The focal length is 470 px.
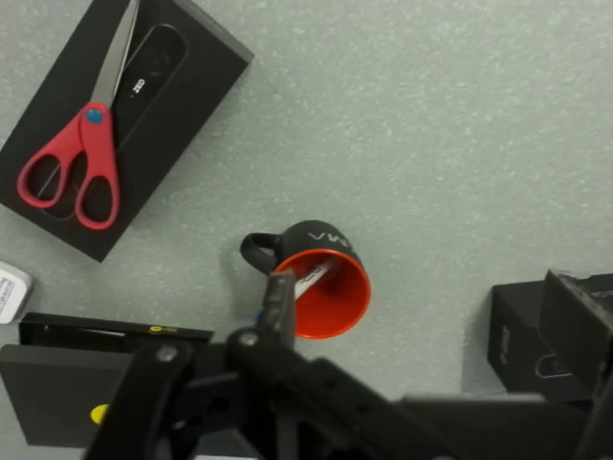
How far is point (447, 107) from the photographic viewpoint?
42.3 centimetres

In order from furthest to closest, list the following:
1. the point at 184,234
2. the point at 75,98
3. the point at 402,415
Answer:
1. the point at 184,234
2. the point at 75,98
3. the point at 402,415

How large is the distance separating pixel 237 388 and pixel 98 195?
29.0 cm

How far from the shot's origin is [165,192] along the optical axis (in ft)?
1.46

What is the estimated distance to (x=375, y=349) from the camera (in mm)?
525

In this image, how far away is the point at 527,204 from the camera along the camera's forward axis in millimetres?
465

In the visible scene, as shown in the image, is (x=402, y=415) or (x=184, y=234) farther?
(x=184, y=234)

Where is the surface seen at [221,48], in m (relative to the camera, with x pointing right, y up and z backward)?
(-0.058, 0.125, -0.325)

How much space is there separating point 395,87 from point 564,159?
7.26 inches

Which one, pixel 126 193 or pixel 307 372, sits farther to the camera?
pixel 126 193

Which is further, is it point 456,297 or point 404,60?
point 456,297

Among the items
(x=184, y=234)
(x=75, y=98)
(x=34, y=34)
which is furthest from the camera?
(x=184, y=234)

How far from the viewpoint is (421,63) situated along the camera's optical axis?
407 millimetres

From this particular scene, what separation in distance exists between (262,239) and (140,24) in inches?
7.80

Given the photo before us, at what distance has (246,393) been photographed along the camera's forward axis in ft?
0.38

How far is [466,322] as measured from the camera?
1.693 feet

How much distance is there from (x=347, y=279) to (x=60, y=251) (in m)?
0.28

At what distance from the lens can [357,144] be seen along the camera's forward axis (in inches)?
17.04

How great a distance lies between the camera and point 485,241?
1.570 feet

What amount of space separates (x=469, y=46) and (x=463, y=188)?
5.15 inches

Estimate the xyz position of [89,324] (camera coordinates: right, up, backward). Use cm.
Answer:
(-21.8, -9.6, -48.3)

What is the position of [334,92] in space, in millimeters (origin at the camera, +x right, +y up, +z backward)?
(25, 121, -414)

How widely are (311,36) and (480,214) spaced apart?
0.24 metres
